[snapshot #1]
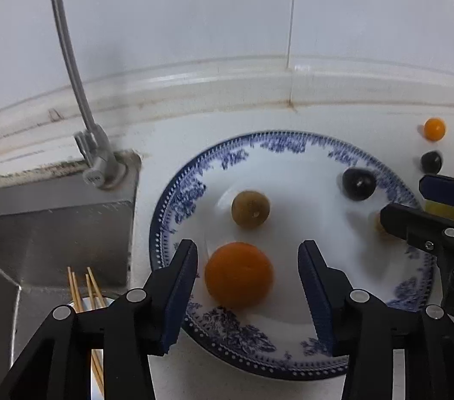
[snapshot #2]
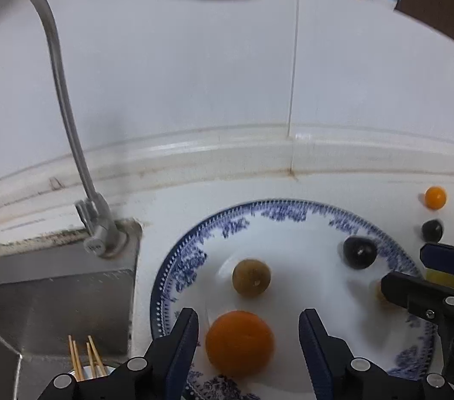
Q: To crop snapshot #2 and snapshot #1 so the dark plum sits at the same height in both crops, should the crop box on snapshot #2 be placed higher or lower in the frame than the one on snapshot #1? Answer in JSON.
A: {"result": "lower"}
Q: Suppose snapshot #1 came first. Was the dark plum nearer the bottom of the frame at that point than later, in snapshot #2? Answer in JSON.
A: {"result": "no"}
